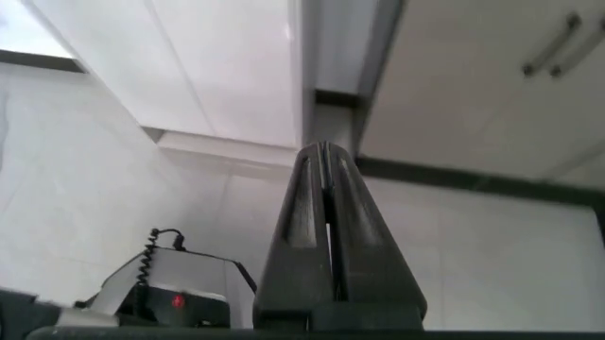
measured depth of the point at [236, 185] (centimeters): 107.9
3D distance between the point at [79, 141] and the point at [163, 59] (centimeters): 52.5
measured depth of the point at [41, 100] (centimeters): 111.7
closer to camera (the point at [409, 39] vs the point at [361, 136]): point at [409, 39]
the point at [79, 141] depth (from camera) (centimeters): 108.9
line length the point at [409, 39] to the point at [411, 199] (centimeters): 62.8
